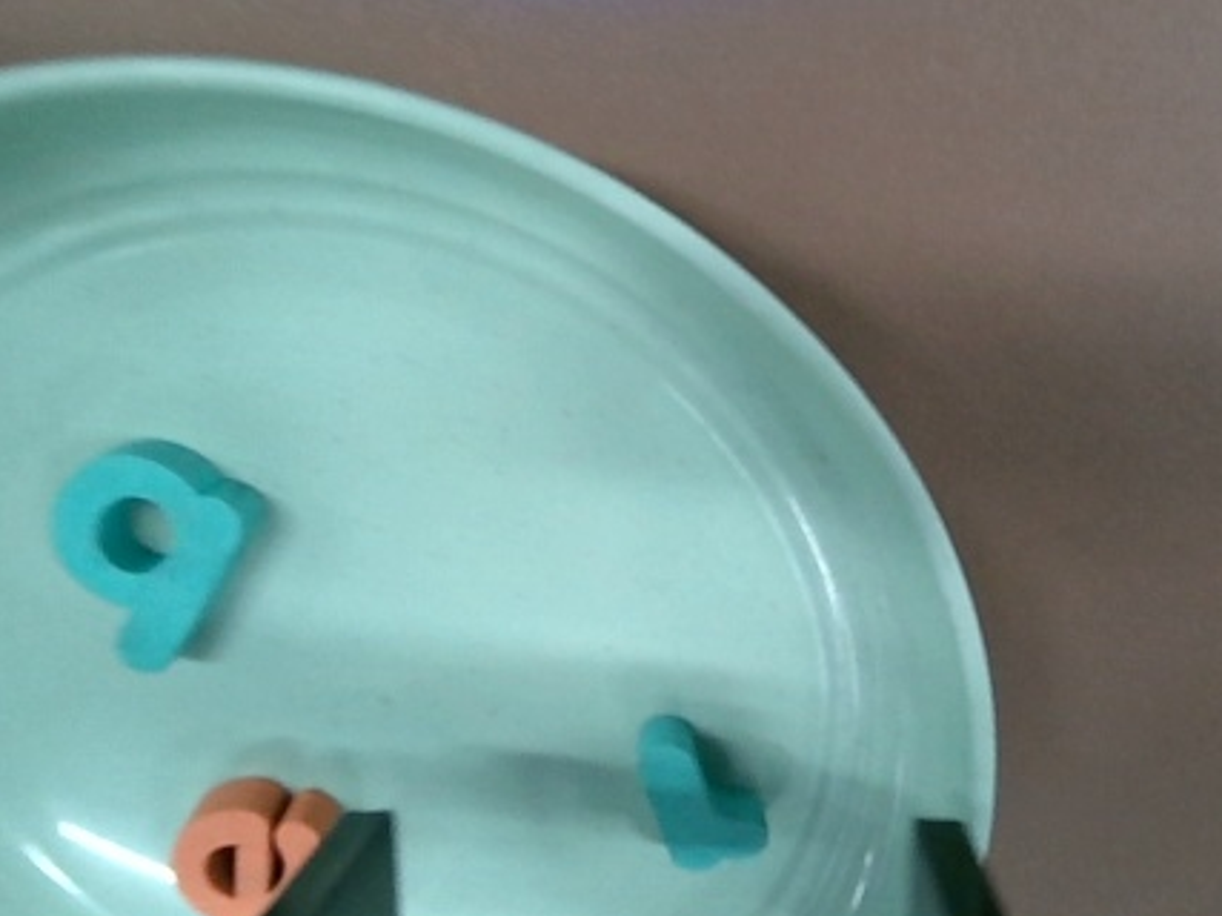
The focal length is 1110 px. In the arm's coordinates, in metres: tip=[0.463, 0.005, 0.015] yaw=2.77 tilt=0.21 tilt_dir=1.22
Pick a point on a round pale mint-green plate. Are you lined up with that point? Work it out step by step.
Round pale mint-green plate: pixel (585, 496)
Spot straight below the gripper: (664, 815)
Offset right in the image ~ -0.011 m
Offset up in the image ~ 0.053 m
Image right, in the arm's axes = (cos(yaw), sin(yaw)) = (cos(2.77), sin(2.77)) = (-0.932, 0.363)
Image up, in the arm's axes = (-sin(yaw), cos(yaw)) = (-0.363, -0.932)
Move = offset right * image right + offset up * image up = -0.011 * (-0.932, 0.363) + 0.053 * (-0.363, -0.932) = (-0.009, -0.053) m
New position = tip + move = (0.463, 0.005) + (-0.009, -0.053) = (0.454, -0.048) m
Distance to move = sqrt((-0.009)**2 + (-0.053)**2) = 0.054 m
Lined up (within 0.02 m)? 0.054 >= 0.02, so no
